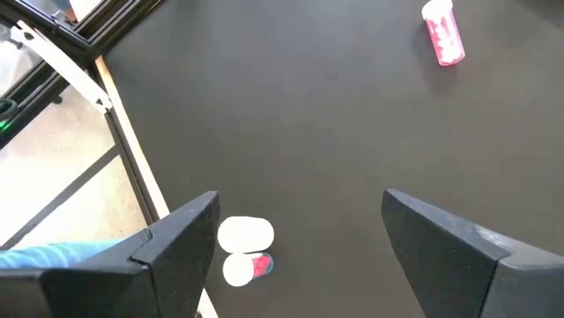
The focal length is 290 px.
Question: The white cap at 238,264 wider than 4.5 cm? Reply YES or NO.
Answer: NO

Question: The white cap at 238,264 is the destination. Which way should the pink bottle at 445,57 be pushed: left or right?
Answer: Left

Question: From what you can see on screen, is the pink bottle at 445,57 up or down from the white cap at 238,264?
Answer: Up

